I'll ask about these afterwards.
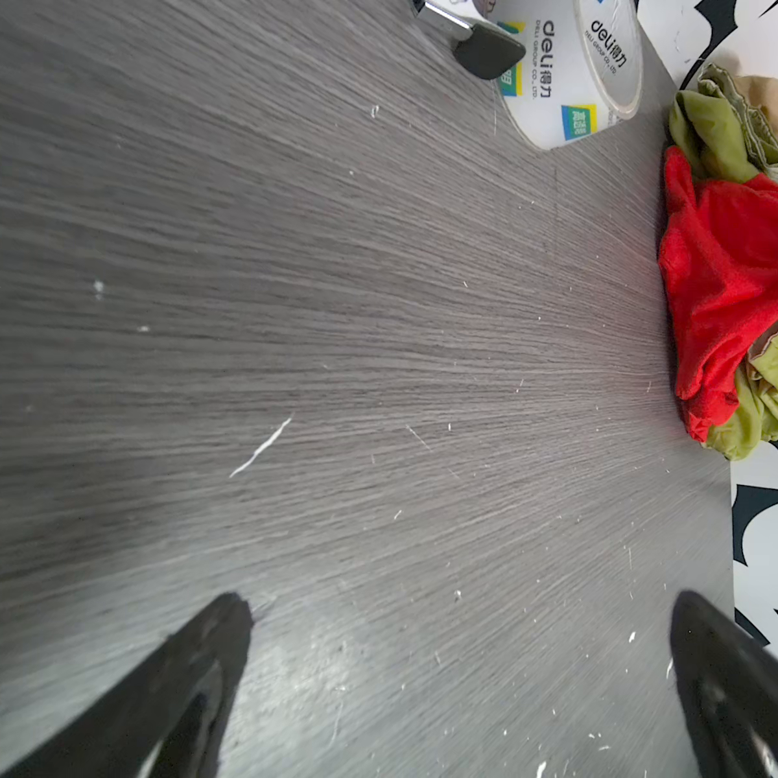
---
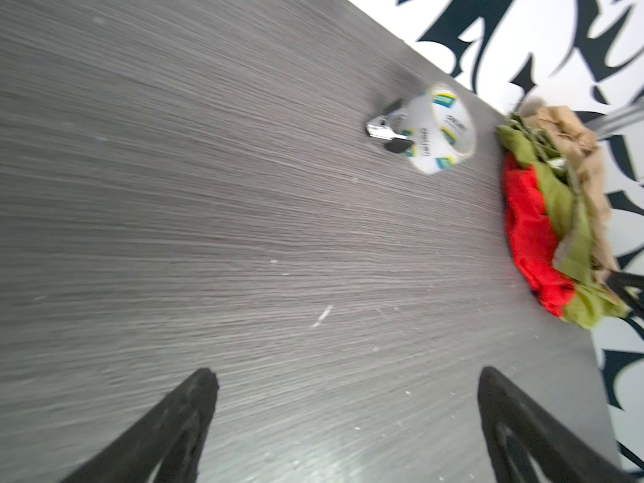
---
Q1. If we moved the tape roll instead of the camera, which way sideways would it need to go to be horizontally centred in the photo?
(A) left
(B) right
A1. (A) left

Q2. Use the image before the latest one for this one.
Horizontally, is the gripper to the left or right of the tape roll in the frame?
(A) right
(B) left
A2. (B) left

